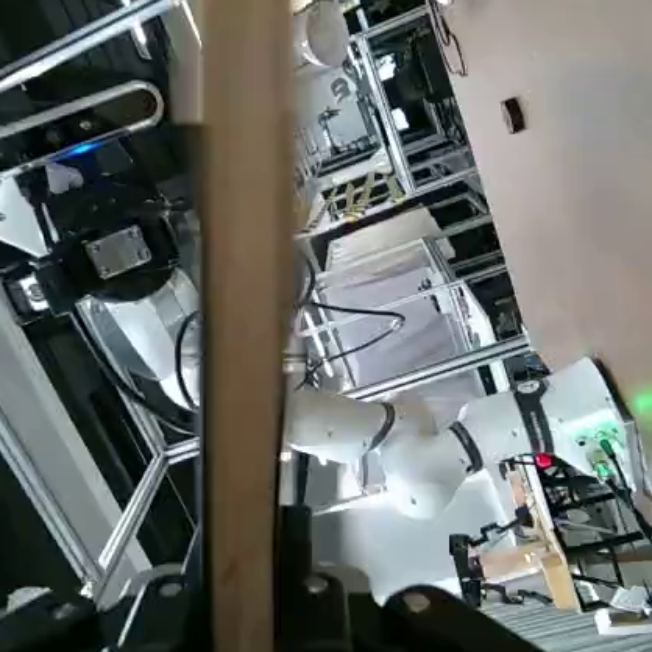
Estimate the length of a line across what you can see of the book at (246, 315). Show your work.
Physical size ~ 1.3 cm
Edge pixels: (205, 315), (289, 315)
Size in pixels = 289 - 205 = 84 px
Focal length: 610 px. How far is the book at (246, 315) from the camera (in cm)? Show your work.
Distance from the camera = focal length * physical size / size in pixels = 610 * 1.3 / 84 = 9.4 cm
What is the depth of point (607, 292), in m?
0.83
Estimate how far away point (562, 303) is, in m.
1.12
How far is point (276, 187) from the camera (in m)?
0.09
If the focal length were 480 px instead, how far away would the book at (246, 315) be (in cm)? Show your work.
Distance from the camera = focal length * physical size / size in pixels = 480 * 1.3 / 84 = 7.4 cm
